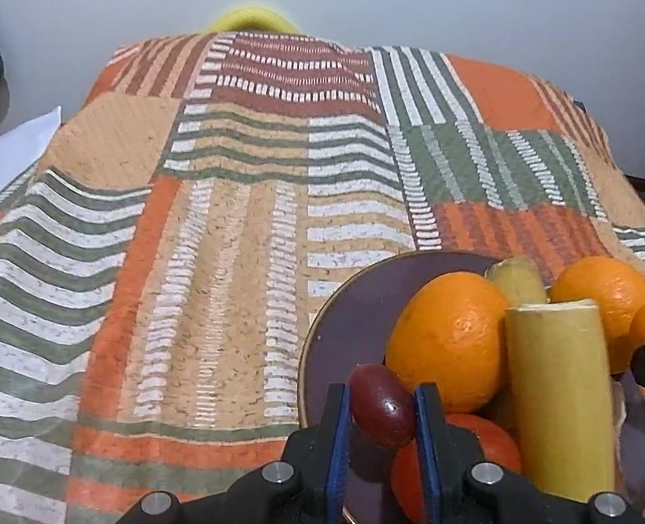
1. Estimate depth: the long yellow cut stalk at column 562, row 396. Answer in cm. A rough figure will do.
About 11 cm.
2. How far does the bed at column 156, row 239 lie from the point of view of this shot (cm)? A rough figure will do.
Its depth is about 23 cm.
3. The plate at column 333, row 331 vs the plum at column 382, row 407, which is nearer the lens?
The nearer one is the plum.
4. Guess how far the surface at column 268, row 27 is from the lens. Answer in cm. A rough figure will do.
About 103 cm.
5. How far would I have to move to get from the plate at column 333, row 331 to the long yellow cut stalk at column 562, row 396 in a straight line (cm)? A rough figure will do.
I'd say 11 cm.
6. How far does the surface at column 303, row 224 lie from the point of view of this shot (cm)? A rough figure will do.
Depth: 27 cm.
